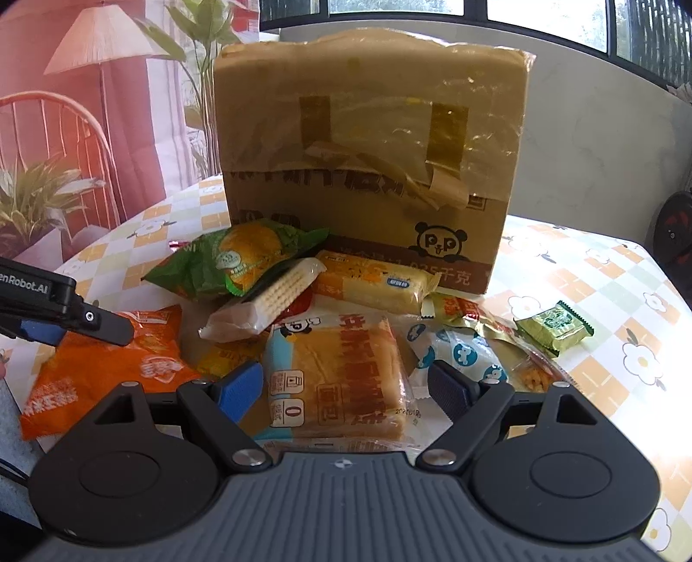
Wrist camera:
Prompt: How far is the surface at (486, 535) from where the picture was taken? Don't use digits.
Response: three centimetres

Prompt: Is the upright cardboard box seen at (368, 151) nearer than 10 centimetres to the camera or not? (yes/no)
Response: no

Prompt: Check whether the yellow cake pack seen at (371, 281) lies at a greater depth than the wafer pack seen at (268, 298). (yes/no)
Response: yes

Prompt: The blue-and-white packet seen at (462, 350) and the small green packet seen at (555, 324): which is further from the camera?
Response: the small green packet

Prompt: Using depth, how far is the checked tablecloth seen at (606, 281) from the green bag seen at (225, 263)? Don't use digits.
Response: forty-two centimetres

